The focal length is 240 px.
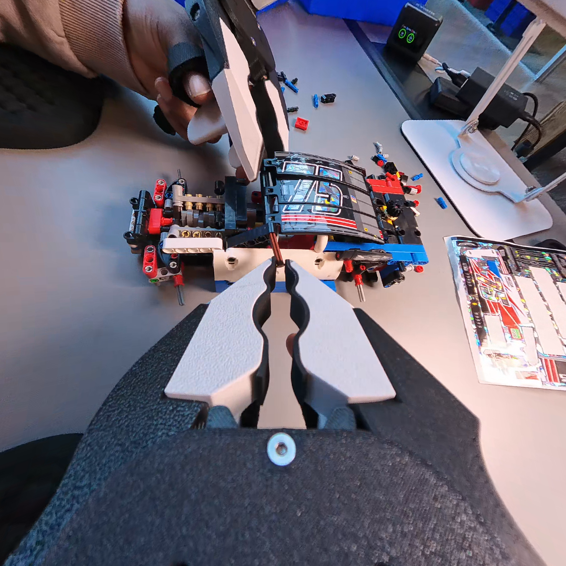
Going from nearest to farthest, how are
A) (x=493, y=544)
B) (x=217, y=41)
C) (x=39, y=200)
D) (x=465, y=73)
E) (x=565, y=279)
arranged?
(x=493, y=544)
(x=217, y=41)
(x=39, y=200)
(x=565, y=279)
(x=465, y=73)

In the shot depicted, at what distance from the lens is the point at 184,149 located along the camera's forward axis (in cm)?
25.4

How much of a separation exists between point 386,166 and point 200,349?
1.086 ft

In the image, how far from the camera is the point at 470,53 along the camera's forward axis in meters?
2.549

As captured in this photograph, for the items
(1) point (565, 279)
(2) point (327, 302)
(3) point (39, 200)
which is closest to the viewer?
(2) point (327, 302)

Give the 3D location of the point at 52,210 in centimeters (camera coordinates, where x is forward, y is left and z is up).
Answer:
(19.7, 19.1, 6.0)

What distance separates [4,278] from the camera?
16.9 centimetres

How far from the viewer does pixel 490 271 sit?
10.31 inches

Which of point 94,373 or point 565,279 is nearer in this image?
point 94,373

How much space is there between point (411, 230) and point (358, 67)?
1.283 feet

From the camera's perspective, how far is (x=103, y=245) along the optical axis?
0.195 m

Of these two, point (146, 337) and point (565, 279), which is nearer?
point (146, 337)

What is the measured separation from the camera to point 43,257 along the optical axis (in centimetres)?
18.1

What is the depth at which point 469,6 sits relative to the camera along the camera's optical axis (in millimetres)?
3307

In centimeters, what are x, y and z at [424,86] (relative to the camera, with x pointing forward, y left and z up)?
(43.8, -26.1, 36.2)

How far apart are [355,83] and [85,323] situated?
0.492 m

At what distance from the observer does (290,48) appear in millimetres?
391

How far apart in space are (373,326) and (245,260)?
0.107 meters

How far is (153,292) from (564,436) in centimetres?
37.8

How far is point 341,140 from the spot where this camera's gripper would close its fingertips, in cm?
25.7

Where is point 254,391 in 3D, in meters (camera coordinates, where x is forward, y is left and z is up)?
(0.072, 0.009, -0.033)

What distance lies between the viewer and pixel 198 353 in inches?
2.95

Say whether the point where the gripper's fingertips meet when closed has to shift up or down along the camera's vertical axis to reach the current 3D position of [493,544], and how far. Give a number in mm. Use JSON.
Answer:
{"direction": "down", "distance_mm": 57}

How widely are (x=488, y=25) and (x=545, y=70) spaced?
1.238m

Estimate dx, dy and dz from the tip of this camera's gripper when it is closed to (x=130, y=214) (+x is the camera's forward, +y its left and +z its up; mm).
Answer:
(57, 135, 46)

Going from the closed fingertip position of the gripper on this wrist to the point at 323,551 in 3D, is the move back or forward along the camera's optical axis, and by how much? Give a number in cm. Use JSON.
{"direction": "back", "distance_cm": 11.5}

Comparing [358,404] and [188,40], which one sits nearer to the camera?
[358,404]
